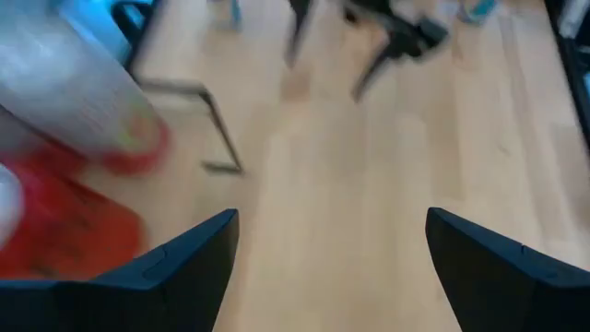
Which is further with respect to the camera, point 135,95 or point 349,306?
point 349,306

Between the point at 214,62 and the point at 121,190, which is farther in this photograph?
the point at 214,62

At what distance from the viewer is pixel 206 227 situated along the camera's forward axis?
8.7 centimetres

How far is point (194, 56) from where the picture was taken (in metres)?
0.50

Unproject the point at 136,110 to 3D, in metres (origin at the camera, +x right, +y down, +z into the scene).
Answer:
(-0.112, -0.041, 0.206)

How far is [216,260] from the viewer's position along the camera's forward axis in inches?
3.35

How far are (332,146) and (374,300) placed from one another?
0.696 ft

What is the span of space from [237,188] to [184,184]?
0.505ft

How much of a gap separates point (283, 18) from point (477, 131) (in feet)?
1.24

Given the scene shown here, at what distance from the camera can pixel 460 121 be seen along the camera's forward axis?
18.04 inches

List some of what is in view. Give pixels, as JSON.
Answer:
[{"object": "red can", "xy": [55, 230]}]

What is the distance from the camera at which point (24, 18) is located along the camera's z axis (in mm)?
163

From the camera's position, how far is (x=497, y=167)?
42.9cm

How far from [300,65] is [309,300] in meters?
0.36

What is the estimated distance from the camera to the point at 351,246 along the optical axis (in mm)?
383

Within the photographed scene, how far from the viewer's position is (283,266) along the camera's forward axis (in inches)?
14.68

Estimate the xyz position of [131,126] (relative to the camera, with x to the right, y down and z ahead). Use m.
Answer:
(-0.115, -0.030, 0.206)

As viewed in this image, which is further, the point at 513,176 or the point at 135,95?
the point at 513,176
